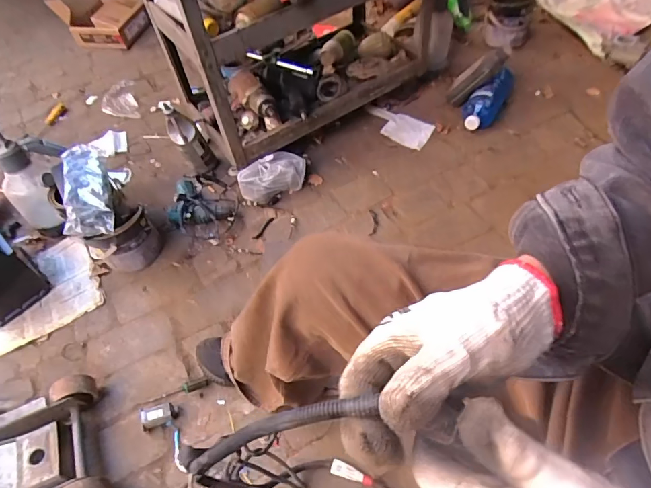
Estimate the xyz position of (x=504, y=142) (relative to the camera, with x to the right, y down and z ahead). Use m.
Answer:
(0.523, -0.296, 1.307)

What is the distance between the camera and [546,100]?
1418 mm

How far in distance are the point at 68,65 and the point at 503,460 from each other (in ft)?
6.079

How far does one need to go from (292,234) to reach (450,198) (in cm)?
43.4

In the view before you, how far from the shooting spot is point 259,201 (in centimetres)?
117.5

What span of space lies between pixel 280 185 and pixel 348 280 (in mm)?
722

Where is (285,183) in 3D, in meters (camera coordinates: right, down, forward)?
(-0.108, -0.162, 1.173)

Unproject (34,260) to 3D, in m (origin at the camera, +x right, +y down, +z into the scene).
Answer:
(-0.770, 0.044, 1.128)

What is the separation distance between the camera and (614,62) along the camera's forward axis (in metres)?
1.506

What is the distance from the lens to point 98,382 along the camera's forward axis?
91.6cm

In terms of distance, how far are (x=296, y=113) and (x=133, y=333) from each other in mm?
700

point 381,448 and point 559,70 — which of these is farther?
point 559,70

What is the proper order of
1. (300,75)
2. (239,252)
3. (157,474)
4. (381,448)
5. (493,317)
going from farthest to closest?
(300,75) > (239,252) > (157,474) > (493,317) > (381,448)

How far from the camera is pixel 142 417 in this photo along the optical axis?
84.2 cm

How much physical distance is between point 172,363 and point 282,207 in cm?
49.0

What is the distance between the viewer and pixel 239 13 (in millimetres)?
924

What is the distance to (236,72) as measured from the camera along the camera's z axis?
117.4 cm

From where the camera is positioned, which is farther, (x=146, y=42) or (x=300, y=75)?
(x=146, y=42)

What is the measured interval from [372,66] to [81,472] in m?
1.234

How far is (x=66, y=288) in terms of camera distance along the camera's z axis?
107.6 cm

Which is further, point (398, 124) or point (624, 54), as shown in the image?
point (624, 54)

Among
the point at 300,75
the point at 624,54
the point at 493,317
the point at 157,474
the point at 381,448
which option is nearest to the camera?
the point at 381,448

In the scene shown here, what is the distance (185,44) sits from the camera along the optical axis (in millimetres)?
922
